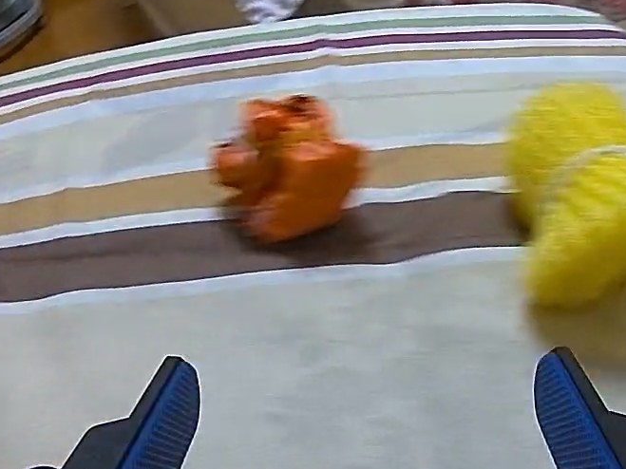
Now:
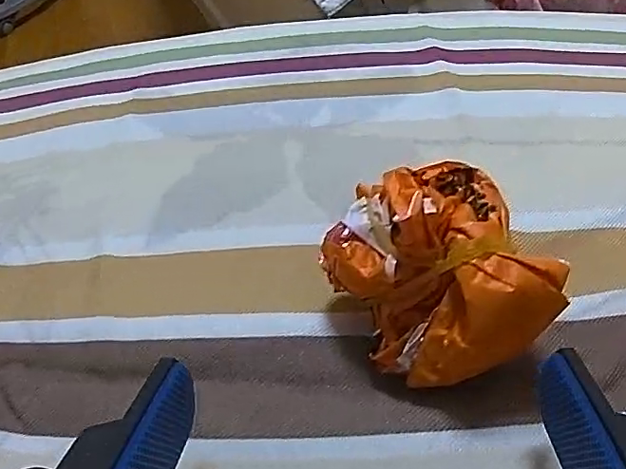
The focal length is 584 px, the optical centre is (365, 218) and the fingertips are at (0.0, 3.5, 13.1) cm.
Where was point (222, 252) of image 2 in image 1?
[150, 180]
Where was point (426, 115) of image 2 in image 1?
[302, 85]
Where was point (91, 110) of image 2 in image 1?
[59, 101]
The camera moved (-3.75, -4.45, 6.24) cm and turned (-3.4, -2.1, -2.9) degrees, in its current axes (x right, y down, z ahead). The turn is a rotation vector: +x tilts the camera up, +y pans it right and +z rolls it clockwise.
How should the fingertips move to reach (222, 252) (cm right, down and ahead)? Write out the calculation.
In image 1: (150, 180)
Lens distortion: small
With the camera's turn undone = (150, 180) rotated by (3.4, 2.1, 2.9) degrees = (176, 135)
Shift in y = 135 - 252 = -117 px
Pixels from centre = 135 - 218 = -83 px
Depth = (focal length * move down - pixels from centre * move ahead) / shift = (584 * (-4.45) - (-83) * 6.24) / (-117) = (-2598.8 - (-517.92)) / (-117) = -2080.88 / (-117) = 17.8 cm
Right of the camera = (x - centre x) * depth / focal length = (222 - 365) * 17.8 / 584 = -4.4 cm
Down from the camera = (y - centre y) * depth / focal length = (252 - 218) * 17.8 / 584 = 1.0 cm
From the fingertips = (right, down, depth) - fingertips = (-4.4, 1.0, 17.8) - (0.0, 3.5, 13.1) = (-4.4, -2.5, 4.7) cm
Between the fingers? no
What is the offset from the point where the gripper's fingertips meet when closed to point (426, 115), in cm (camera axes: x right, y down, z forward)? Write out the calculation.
In image 1: (302, 85)
Lens distortion: small
With the camera's turn undone = (302, 85) rotated by (3.4, 2.1, 2.9) degrees = (331, 46)
Shift in x = 331 - 426 = -95 px
Pixels from centre = 331 - 365 = -34 px
Depth = (focal length * move right - pixels from centre * move ahead) / shift = (584 * (-3.75) - (-34) * 6.24) / (-95) = (-2190 - (-212.16)) / (-95) = -1977.84 / (-95) = 20.8 cm
Right of the camera = (x - centre x) * depth / focal length = (426 - 365) * 20.8 / 584 = 2.2 cm
Down from the camera = (y - centre y) * depth / focal length = (115 - 218) * 20.8 / 584 = -3.7 cm
From the fingertips = (right, down, depth) - fingertips = (2.2, -3.7, 20.8) - (0.0, 3.5, 13.1) = (2.2, -7.2, 7.7) cm
Between the fingers? no
